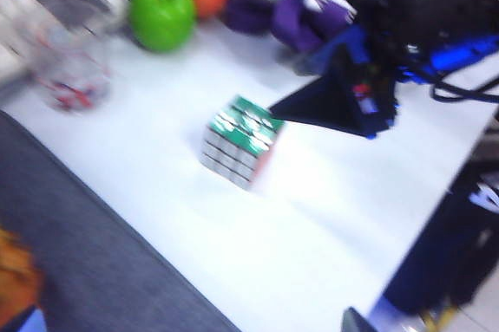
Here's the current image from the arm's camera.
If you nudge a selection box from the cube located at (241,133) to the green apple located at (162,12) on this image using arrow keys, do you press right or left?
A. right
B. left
B
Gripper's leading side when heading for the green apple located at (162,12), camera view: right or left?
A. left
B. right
A
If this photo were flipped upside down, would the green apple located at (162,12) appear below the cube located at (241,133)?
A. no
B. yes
B
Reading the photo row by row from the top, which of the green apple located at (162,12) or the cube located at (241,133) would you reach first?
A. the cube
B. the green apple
B
